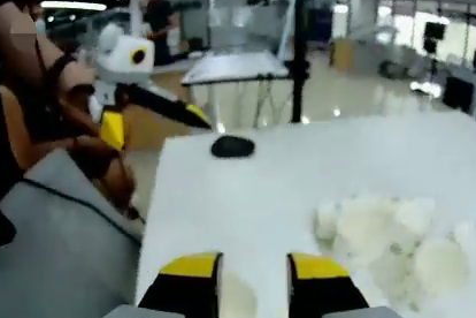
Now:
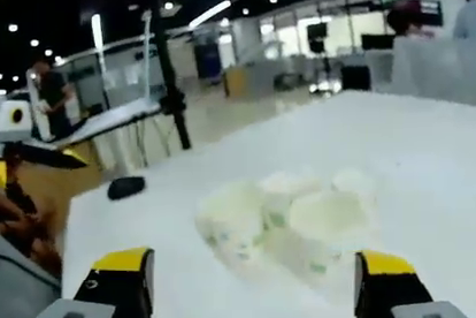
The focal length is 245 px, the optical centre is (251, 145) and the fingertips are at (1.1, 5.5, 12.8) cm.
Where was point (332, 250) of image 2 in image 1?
[432, 293]
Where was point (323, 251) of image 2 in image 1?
[426, 293]
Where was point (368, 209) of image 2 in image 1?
[471, 265]
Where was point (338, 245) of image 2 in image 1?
[438, 290]
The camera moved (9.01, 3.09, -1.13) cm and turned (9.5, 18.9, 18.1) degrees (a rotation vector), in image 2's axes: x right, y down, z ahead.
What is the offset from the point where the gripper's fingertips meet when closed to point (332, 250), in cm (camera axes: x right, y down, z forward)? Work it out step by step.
Match in image 1: (432, 293)
Lens distortion: too large to triangulate
Depth ~ 19.0 cm
Right of the camera ~ 7.0 cm
Down from the camera ~ 9.1 cm
From the fingertips = (right, down, depth) - fingertips = (7.0, 9.1, 19.0) - (1.1, 5.5, 12.8) = (5.9, 3.6, 6.2) cm
Would closing now pinch that exact spot? no
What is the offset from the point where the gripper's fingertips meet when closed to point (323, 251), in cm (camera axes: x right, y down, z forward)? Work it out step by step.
Match in image 1: (426, 293)
Lens distortion: too large to triangulate
Depth ~ 19.1 cm
Right of the camera ~ 6.2 cm
Down from the camera ~ 9.2 cm
From the fingertips = (right, down, depth) - fingertips = (6.2, 9.2, 19.1) - (1.1, 5.5, 12.8) = (5.1, 3.7, 6.3) cm
Would closing now pinch that exact spot? no
